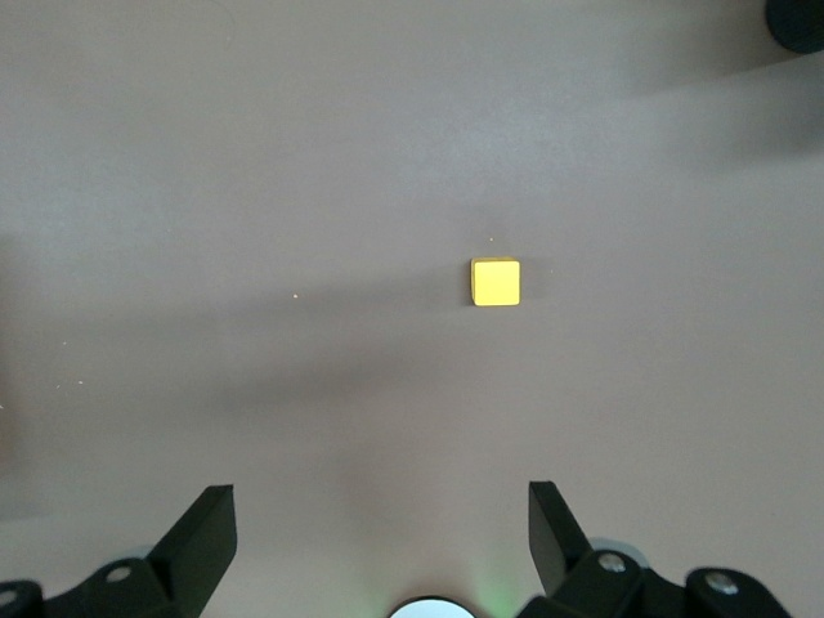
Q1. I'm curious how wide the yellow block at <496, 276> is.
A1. Probably around 5.2 cm.

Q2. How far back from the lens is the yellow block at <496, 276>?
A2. I'd estimate 54.8 cm.

